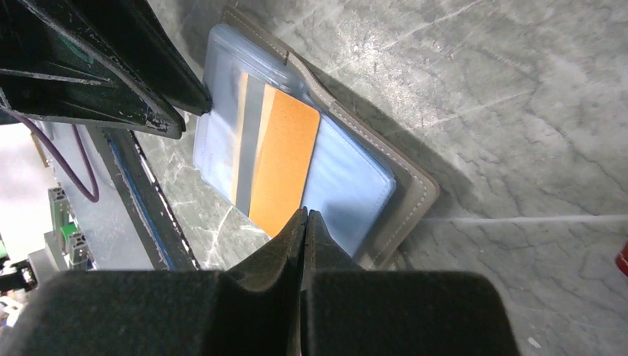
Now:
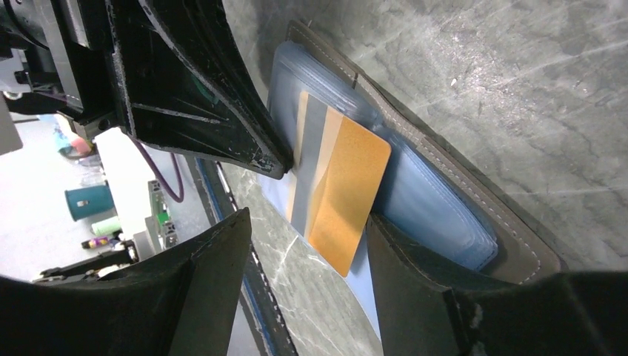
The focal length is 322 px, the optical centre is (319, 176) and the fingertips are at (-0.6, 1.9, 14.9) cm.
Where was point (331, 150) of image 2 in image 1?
[267, 124]
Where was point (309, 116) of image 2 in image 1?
[249, 95]
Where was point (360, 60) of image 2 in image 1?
[282, 35]
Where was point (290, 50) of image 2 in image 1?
[226, 33]
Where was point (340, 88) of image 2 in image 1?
[272, 64]
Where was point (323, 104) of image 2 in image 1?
[261, 82]
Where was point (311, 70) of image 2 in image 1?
[246, 49]
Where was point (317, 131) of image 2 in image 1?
[256, 109]
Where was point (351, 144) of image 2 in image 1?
[287, 117]
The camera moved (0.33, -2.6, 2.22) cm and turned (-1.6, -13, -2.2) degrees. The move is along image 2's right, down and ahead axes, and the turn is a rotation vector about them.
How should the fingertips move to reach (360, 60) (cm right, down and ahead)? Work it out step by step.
Same point in image 1: (282, 35)
Lens distortion: small
Corrected for the turn = (282, 35) rotated by (1.6, 13, 2.2) degrees = (361, 24)
Parallax in y = 24 - 60 = -36 px
Pixels from centre = 24 - 176 = -152 px
Depth = (focal length * move down - pixels from centre * move ahead) / parallax = (322 * (-2.6) - (-152) * 2.22) / (-36) = (-837.2 - (-337.44)) / (-36) = -499.76 / (-36) = 13.9 cm
Right of the camera = (x - centre x) * depth / focal length = (360 - 319) * 13.9 / 322 = 1.8 cm
Down from the camera = (y - centre y) * depth / focal length = (60 - 176) * 13.9 / 322 = -5.0 cm
From the fingertips = (right, down, depth) - fingertips = (1.8, -5.0, 13.9) - (-0.6, 1.9, 14.9) = (2.4, -6.9, -1.0) cm
Would the fingertips close on that exact spot? no
